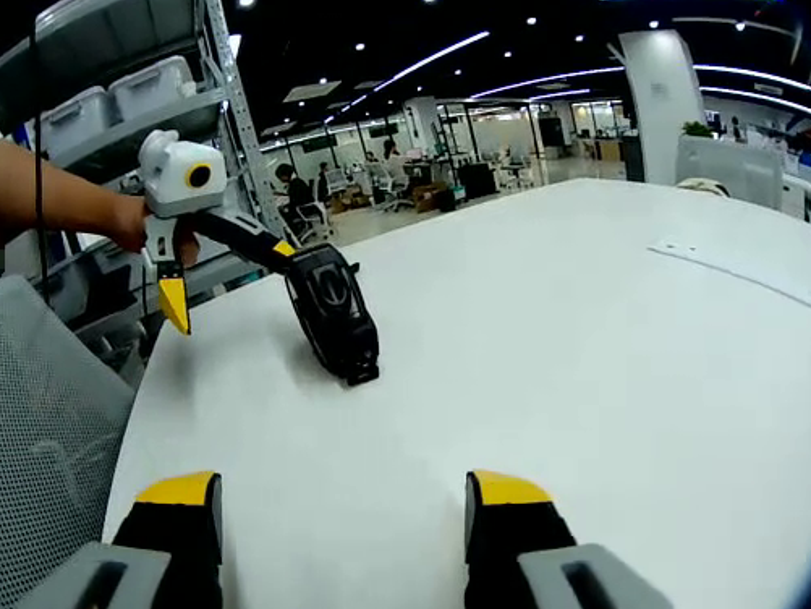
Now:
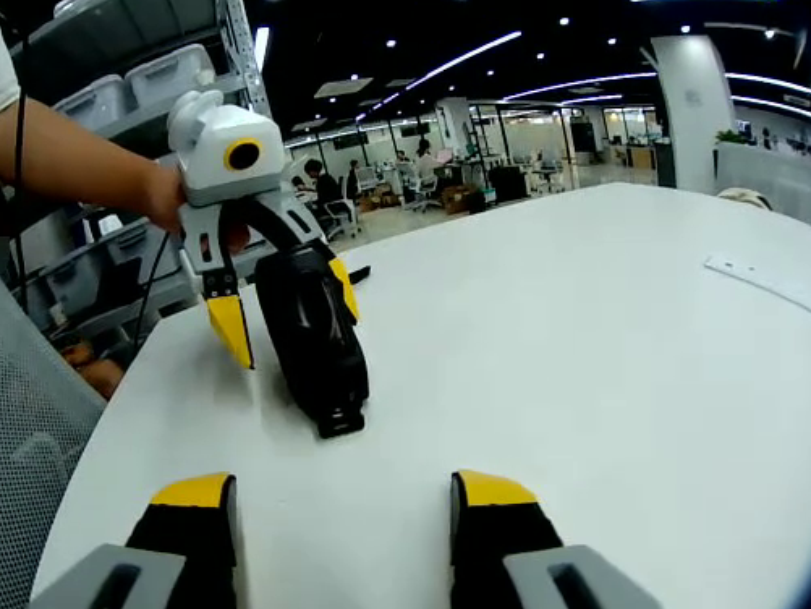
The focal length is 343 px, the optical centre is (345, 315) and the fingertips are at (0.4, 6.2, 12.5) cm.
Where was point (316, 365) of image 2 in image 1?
[338, 335]
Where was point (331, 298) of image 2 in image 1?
[349, 282]
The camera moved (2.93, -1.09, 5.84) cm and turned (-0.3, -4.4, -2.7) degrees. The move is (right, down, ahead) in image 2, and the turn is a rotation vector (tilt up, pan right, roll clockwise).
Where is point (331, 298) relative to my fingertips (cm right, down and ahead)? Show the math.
Match in image 1: (349, 282)
Lens distortion: small
Without the rotation = (349, 282) rotated by (0.3, 4.4, 2.7) degrees = (377, 281)
Parallax in x = 377 − 331 = 46 px
Pixels from centre = 377 − 345 = 32 px
Depth = (focal length × move right − pixels from centre × move ahead) / parallax = (343 × 2.93 − 32 × 5.84) / 46 = (1004.99 − 186.88) / 46 = 818.11 / 46 = 17.8 cm
Right of the camera = (x − centre x) × depth / focal length = (331 − 345) × 17.8 / 343 = -0.7 cm
Down from the camera = (y − centre y) × depth / focal length = (298 − 315) × 17.8 / 343 = -0.9 cm
From the fingertips = (right, down, depth) − fingertips = (-0.7, -0.9, 17.8) − (0.4, 6.2, 12.5) = (-1.1, -7.1, 5.3) cm
Between the fingers? no
